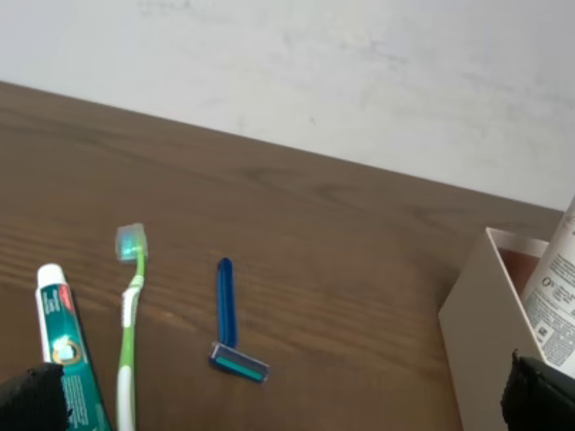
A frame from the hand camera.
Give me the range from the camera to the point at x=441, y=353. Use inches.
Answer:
14.0 in
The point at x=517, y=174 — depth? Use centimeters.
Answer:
62.3 cm
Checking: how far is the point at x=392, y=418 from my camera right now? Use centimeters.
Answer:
29.5 cm
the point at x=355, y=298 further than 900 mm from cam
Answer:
no
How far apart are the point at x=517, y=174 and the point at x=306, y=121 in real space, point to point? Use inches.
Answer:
11.5 in
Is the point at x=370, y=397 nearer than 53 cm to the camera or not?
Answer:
yes
